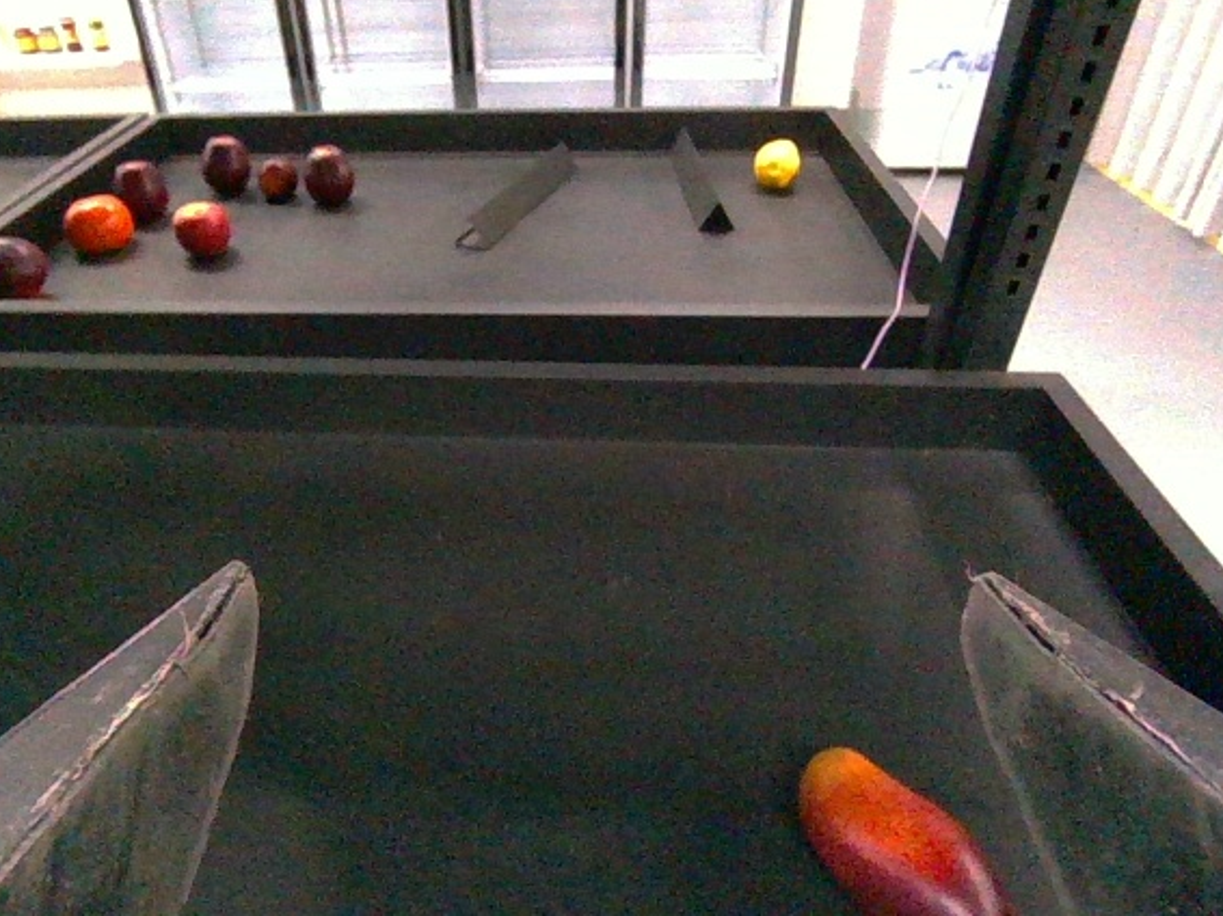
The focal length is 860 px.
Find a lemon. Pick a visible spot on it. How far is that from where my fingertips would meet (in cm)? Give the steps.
Where the fingertips would meet: pixel (605, 601), depth: about 10.0 cm
Lemon: pixel (778, 163), depth: about 129.9 cm
Forward = object depth - fingertip depth = 129.9 - 10.0 = 119.9 cm
Right of the fingertips: about 35.6 cm
Down from the fingertips: about -39.4 cm
Straight-line distance = sqrt(forward^2 + right^2 + down^2) = sqrt(119.9^2 + 35.6^2 + (-39.4)^2) = 131.1 cm
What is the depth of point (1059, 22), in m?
0.63
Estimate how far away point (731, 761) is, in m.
0.53
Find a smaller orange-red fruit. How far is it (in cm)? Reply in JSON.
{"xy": [895, 828], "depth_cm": 44.9}
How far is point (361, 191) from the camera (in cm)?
136.0
